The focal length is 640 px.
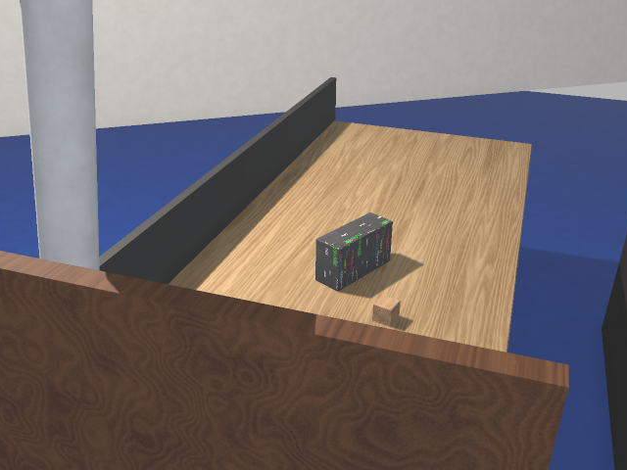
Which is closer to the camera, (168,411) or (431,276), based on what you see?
(168,411)

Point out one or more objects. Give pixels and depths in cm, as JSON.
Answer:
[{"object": "box", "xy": [353, 251], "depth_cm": 127.7}, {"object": "block", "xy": [386, 310], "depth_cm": 117.0}]

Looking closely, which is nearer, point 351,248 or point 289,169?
point 351,248

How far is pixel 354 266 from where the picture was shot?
1298 millimetres

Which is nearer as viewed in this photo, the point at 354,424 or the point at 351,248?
the point at 354,424

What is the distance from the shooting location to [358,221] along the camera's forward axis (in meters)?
1.34

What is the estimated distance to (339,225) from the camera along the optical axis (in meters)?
1.54

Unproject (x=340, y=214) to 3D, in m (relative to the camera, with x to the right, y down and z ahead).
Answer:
(0.068, -0.050, 1.594)

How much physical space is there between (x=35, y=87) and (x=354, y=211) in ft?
3.38

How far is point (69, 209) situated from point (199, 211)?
0.66m

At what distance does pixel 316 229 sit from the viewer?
1.52m

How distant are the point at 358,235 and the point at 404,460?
0.90m

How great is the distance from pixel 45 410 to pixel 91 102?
34.0cm

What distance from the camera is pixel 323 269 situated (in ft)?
4.24

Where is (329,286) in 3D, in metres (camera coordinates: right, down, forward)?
(0.033, 0.105, 1.298)

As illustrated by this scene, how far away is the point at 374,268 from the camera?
1359 mm

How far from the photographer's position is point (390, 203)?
165.6cm

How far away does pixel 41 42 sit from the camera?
0.64 metres
